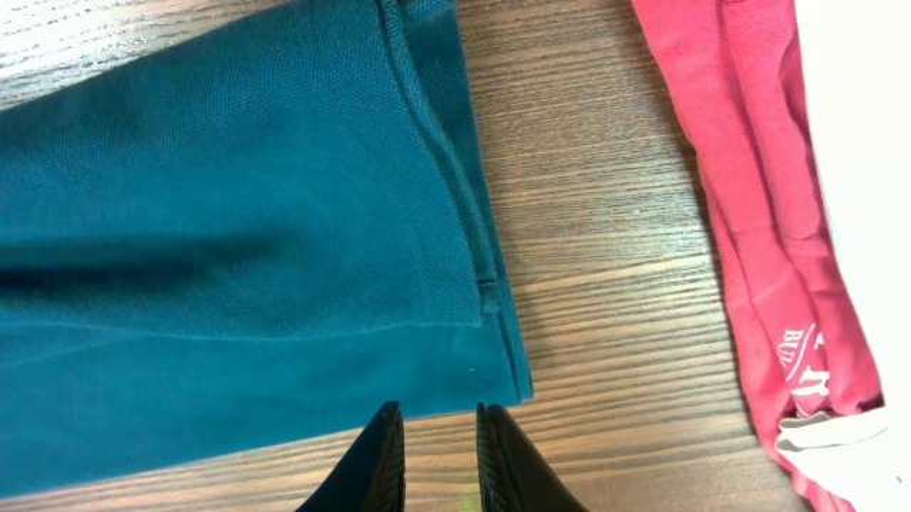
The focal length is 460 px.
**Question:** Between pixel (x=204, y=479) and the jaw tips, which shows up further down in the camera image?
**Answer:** Pixel (x=204, y=479) is further down in the camera image.

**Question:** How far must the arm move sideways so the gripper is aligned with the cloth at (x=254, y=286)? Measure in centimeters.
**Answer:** 7.5 centimeters left or so.

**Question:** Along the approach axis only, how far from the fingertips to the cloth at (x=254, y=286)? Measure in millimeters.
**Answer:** I'd say 81 millimeters.

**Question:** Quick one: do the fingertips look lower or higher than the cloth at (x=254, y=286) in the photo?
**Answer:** The fingertips are lower in the photo.

